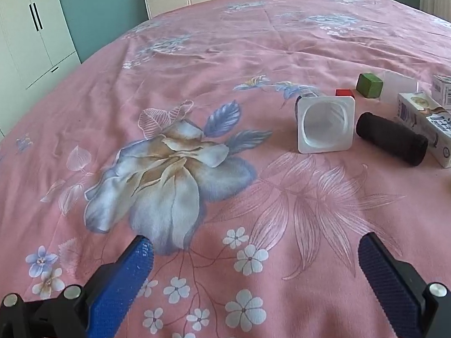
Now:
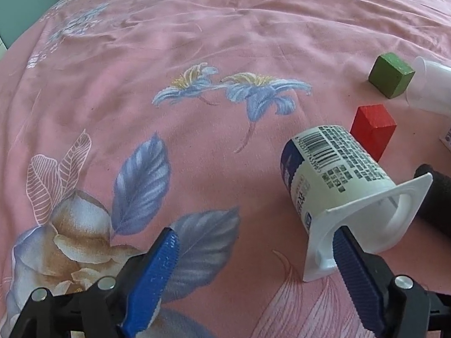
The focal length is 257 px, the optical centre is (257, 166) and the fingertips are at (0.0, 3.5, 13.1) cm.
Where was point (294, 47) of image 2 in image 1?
[316, 72]
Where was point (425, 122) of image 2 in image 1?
[387, 108]
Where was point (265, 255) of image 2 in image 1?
[282, 142]
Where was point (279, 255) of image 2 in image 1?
[289, 144]
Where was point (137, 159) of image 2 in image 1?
[223, 109]
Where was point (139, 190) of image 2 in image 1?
[222, 121]
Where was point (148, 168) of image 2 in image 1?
[228, 113]
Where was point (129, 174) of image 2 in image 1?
[217, 115]
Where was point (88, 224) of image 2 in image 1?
[188, 133]
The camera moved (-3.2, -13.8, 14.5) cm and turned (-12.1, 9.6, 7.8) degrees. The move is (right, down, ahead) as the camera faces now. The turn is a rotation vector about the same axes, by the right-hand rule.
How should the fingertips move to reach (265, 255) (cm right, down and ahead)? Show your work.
Match in image 1: (282, 142)
Lens distortion: small
Without the rotation = (282, 142) rotated by (12.1, -9.6, -7.8) degrees = (231, 85)
Parallax in y = 85 - 255 = -170 px
Pixels from centre = 85 - 166 = -81 px
Depth = (focal length * move down - pixels from centre * move ahead) / parallax = (257 * (-13.8) - (-81) * 14.5) / (-170) = (-3546.6 - (-1174.5)) / (-170) = -2372.1 / (-170) = 14.0 cm
Right of the camera: about 0.4 cm
Down from the camera: about 5.1 cm
From the fingertips = (right, down, depth) - fingertips = (0.4, 5.1, 14.0) - (0.0, 3.5, 13.1) = (0.4, 1.6, 0.9) cm
Between the fingers? maybe
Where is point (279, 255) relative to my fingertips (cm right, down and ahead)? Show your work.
Match in image 1: (289, 144)
Lens distortion: small
Without the rotation = (289, 144) rotated by (12.1, -9.6, -7.8) degrees = (239, 86)
Parallax in y = 86 - 255 = -169 px
Pixels from centre = 86 - 166 = -80 px
Depth = (focal length * move down - pixels from centre * move ahead) / parallax = (257 * (-13.8) - (-80) * 14.5) / (-169) = (-3546.6 - (-1160)) / (-169) = -2386.6 / (-169) = 14.1 cm
Right of the camera: about 1.3 cm
Down from the camera: about 5.1 cm
From the fingertips = (right, down, depth) - fingertips = (1.3, 5.1, 14.1) - (0.0, 3.5, 13.1) = (1.3, 1.6, 1.0) cm
Between the fingers? no
